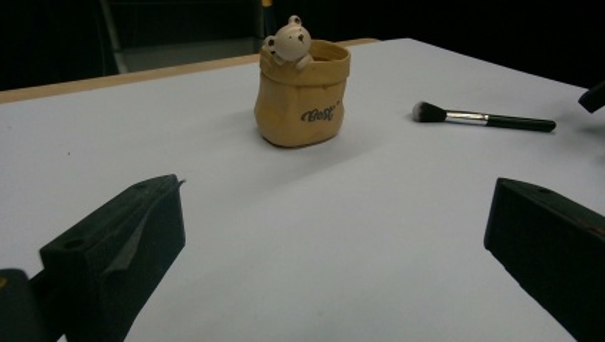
Q: Depth to the surface at x=588, y=265, please. A rough figure will do. Spell it out.
A: Six centimetres
Q: Please report the distance between the lens and the surface at x=317, y=80. A rough figure will do. Spell it out.
A: Twenty-five centimetres
Q: What is the range offset of the surface at x=169, y=19 behind the surface at x=133, y=116? A rough figure will do. Spell it out.
A: One hundred twenty-one centimetres
Q: Tell me the distance from the camera to the surface at x=298, y=268. A rough figure will do. Spell it out.
A: Eighteen centimetres
